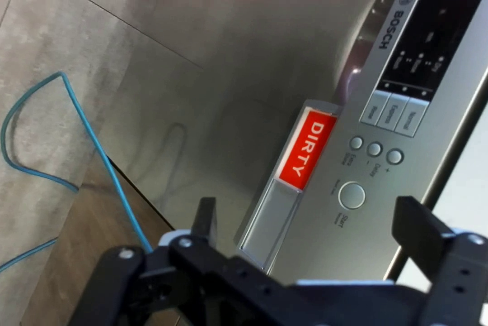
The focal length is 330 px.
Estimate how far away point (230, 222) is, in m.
0.387
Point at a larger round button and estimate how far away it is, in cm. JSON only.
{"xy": [352, 193], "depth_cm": 27.5}
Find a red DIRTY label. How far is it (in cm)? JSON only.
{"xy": [316, 125], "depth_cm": 32.4}
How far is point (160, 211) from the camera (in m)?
0.500
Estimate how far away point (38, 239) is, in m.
0.865
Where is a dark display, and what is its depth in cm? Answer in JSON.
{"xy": [440, 19], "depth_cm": 26.6}
